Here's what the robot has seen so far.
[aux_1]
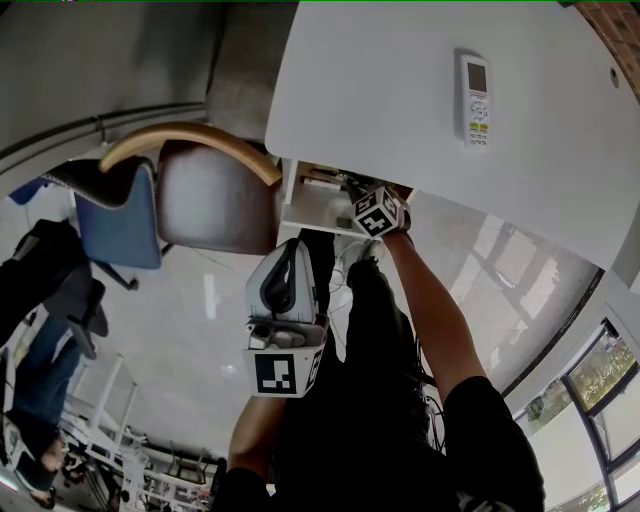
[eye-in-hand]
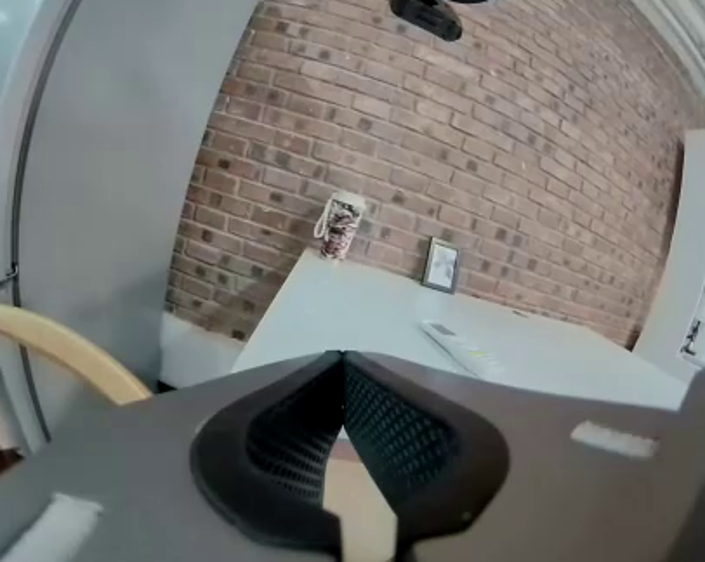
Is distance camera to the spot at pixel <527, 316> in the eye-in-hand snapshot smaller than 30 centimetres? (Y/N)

N.

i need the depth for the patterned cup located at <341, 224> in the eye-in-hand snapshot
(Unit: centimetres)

62.6 centimetres.

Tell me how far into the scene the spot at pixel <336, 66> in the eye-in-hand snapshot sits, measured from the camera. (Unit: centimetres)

58.7 centimetres.

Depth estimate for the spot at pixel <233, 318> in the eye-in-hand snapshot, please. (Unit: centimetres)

80.5 centimetres.

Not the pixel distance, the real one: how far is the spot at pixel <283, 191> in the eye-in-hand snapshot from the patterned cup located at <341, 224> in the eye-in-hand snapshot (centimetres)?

21.2 centimetres.

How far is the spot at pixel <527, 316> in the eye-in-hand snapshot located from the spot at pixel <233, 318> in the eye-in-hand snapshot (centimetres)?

95.1 centimetres.

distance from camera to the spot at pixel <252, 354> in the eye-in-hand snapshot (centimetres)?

23.8 centimetres.

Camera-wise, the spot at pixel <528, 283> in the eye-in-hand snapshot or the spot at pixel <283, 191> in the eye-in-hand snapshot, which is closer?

The spot at pixel <283, 191> in the eye-in-hand snapshot.

